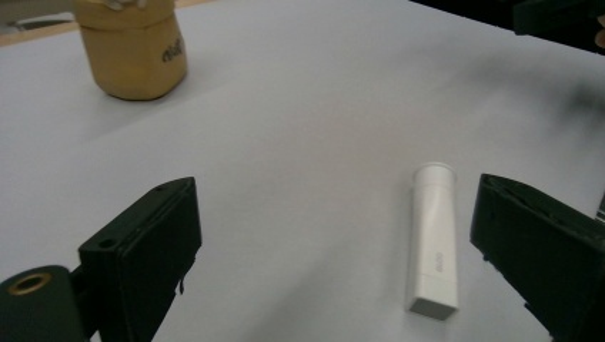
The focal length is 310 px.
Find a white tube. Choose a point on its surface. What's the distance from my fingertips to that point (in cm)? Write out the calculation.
Where the fingertips would meet: at (329, 191), depth ≈ 11.4 cm
White tube: at (434, 240), depth ≈ 15.8 cm
Forward = object depth − fingertip depth = 15.8 − 11.4 = 4.4 cm
Right of the fingertips ≈ 5.8 cm
Down from the fingertips ≈ 2.8 cm
Distance = √(forward² + right² + down²) = √(4.4² + 5.8² + 2.8²) = 7.8 cm
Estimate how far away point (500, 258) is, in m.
0.082
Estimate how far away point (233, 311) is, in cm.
15.0
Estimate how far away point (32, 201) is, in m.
0.188
